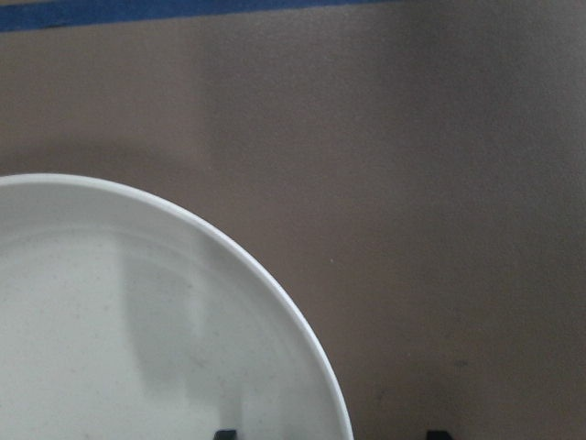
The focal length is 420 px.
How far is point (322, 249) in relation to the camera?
16.1 centimetres

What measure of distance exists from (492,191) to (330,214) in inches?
2.35

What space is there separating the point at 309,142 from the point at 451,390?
0.356 feet

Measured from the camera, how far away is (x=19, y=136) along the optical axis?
0.17m

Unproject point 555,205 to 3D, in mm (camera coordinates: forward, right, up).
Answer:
(154, 95, 5)

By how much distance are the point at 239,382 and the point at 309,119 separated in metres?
0.10

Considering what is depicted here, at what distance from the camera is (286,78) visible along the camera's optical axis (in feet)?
0.52

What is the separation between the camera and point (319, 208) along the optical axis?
0.16 meters

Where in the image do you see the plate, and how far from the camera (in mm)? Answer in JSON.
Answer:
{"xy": [137, 322], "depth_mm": 159}

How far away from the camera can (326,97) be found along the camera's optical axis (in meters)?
0.16

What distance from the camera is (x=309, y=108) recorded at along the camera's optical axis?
157mm

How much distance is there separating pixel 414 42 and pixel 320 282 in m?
0.10

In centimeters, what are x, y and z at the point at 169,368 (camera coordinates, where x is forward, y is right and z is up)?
(16.0, -4.7, -5.6)

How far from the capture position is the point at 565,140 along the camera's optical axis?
15.2 cm

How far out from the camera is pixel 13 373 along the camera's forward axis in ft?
0.53
